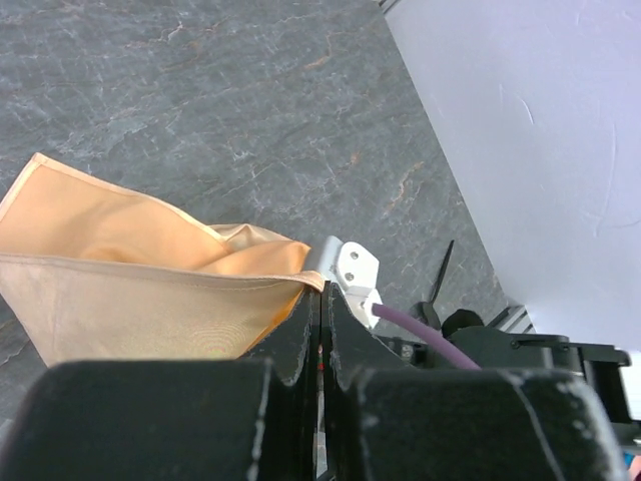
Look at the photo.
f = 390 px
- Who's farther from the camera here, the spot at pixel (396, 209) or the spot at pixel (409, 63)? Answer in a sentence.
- It's the spot at pixel (409, 63).
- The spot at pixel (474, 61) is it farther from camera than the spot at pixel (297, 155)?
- Yes
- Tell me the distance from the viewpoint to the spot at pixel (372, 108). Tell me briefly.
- 71.6 cm or so.
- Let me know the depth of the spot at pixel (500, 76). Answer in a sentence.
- I'd estimate 73.8 cm.
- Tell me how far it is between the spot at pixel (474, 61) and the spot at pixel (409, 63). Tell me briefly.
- 15.0 cm
